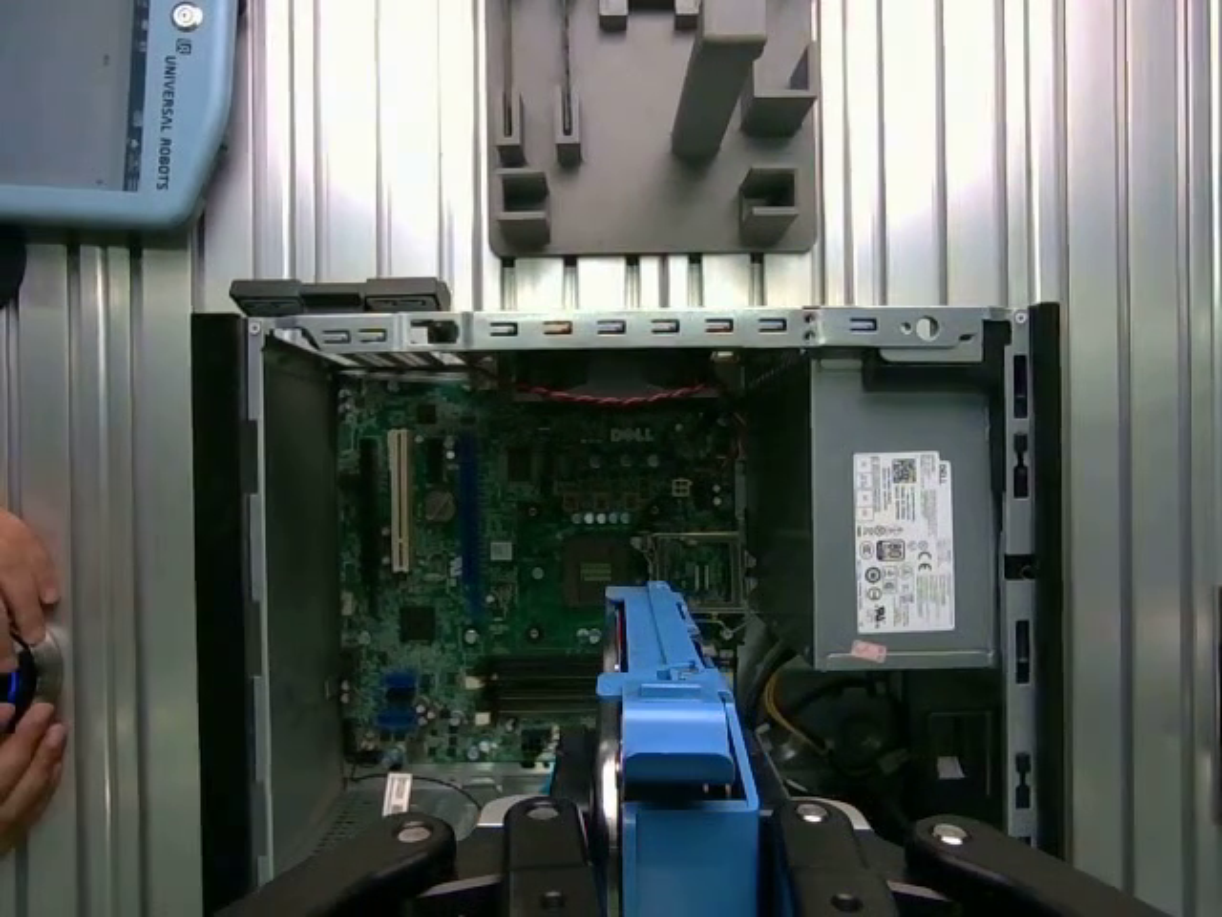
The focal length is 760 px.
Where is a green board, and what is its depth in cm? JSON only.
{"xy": [493, 507], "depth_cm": 46.2}
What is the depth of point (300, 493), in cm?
39.6
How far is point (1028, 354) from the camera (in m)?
0.315
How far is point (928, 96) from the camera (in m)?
0.485
